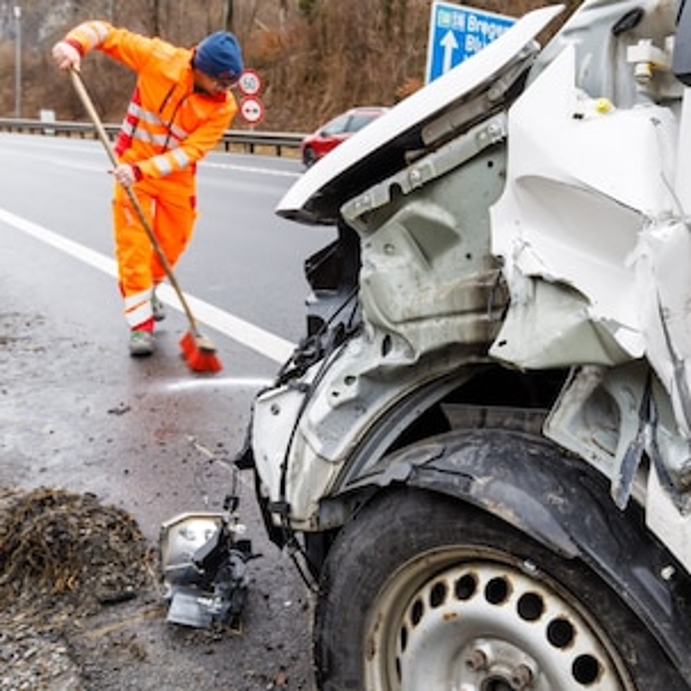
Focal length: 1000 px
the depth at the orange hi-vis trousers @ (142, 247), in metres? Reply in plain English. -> The range from the camera to the orange hi-vis trousers @ (142, 247) is 4.927 metres.
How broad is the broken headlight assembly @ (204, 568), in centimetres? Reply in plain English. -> The real width of the broken headlight assembly @ (204, 568) is roughly 31.1 centimetres.
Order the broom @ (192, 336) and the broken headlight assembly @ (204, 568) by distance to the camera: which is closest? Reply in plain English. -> Between the broom @ (192, 336) and the broken headlight assembly @ (204, 568), the lens is nearest to the broken headlight assembly.
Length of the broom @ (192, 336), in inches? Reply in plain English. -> The true length of the broom @ (192, 336), not its pixel size, is 60.7 inches.
